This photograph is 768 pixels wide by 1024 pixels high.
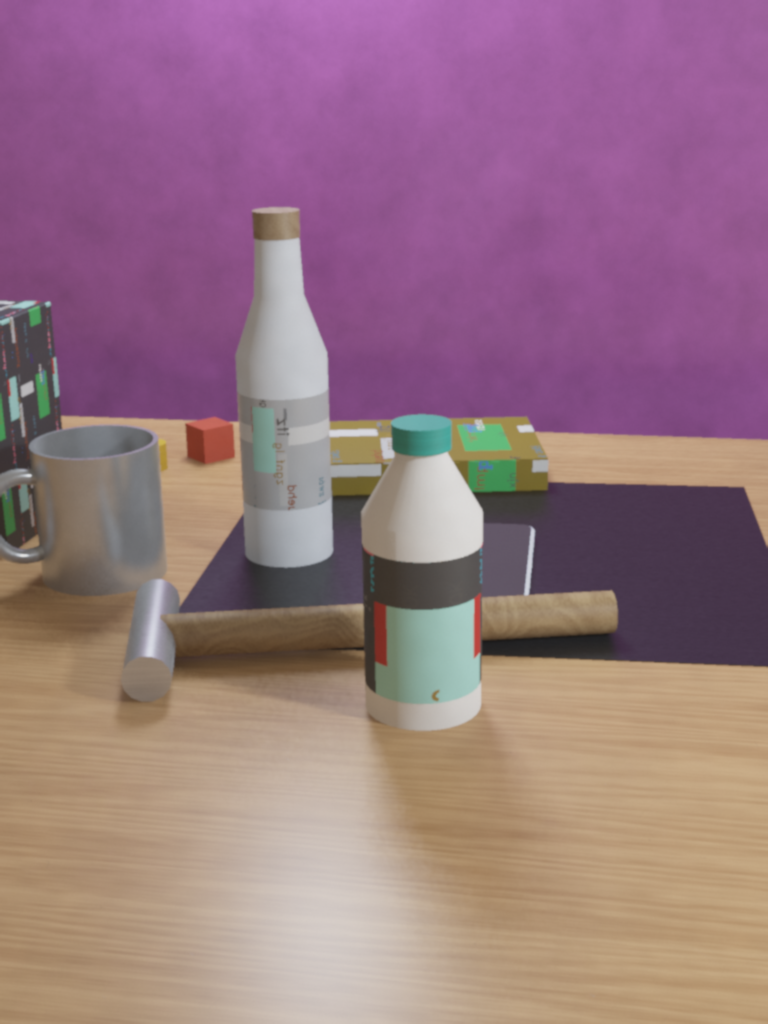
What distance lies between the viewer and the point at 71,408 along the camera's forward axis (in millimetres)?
1494

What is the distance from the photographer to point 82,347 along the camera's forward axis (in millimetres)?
1469

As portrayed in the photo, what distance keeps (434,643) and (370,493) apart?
1.266ft

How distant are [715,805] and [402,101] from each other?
2.912 ft

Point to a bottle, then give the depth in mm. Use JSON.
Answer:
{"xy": [283, 406], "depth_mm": 882}

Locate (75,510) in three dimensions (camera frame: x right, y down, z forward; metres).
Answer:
(-0.193, -0.001, 0.859)

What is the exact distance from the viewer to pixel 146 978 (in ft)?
1.702

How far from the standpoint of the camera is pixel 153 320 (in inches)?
56.88

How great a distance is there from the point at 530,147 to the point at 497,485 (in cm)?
42.2

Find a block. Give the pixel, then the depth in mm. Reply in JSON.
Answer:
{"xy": [210, 440], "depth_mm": 1143}

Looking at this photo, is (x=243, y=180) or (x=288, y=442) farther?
(x=243, y=180)

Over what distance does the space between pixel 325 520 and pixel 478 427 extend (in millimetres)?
262

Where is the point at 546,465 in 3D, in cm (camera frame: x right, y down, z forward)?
(12.5, -3.6, 105.9)

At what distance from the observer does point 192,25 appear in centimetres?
133.9

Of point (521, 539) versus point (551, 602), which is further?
point (521, 539)

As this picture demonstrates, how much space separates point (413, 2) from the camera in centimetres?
129.6

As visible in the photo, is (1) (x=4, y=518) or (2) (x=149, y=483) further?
(1) (x=4, y=518)

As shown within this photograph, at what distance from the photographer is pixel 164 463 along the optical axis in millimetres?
1129

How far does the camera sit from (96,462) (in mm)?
849
